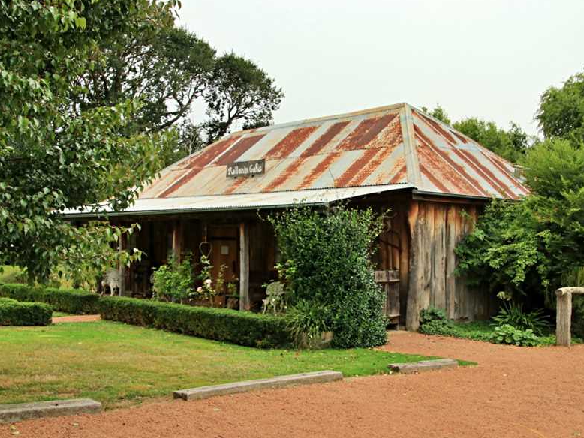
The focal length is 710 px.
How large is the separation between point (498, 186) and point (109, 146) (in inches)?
452

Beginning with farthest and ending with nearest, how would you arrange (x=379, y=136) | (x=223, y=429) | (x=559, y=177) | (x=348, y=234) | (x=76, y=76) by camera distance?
(x=379, y=136) > (x=559, y=177) > (x=348, y=234) > (x=76, y=76) > (x=223, y=429)

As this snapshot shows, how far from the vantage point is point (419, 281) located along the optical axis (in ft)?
45.1

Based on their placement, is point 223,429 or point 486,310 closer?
point 223,429

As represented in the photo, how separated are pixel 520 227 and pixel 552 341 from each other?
2532 millimetres

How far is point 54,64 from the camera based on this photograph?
6.30 metres

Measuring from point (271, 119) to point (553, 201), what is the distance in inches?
1134

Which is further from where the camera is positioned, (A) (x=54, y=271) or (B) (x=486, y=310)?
(B) (x=486, y=310)

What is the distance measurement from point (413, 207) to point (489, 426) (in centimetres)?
746

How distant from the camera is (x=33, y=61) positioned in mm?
5621

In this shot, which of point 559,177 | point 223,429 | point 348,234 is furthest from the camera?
point 559,177

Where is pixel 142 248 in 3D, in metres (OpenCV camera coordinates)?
(-4.26, 0.84, 20.08)

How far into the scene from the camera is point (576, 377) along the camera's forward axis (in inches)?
367

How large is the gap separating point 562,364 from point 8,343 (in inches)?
341

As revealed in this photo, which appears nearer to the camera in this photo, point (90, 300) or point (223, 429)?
point (223, 429)

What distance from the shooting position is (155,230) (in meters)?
19.8

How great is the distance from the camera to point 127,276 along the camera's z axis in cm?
1956

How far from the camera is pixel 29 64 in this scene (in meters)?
5.57

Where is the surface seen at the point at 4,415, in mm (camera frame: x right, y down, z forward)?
(-2495, 1708, 6090)

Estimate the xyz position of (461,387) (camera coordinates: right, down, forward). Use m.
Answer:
(2.02, 2.01, 8.43)

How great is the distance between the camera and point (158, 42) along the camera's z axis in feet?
114

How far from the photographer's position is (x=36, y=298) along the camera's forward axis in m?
18.3

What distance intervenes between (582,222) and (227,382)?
8.05 metres
